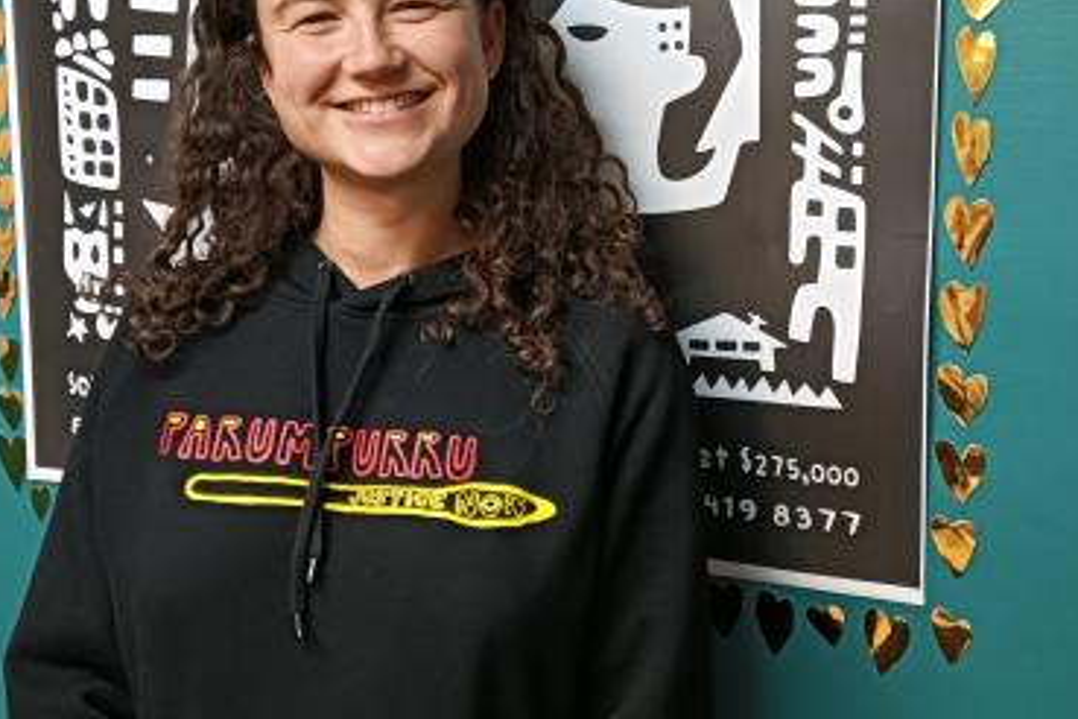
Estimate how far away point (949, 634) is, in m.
1.10
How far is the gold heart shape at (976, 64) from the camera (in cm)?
104.1
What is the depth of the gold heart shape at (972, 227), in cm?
106.0
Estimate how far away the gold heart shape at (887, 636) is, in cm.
113.2
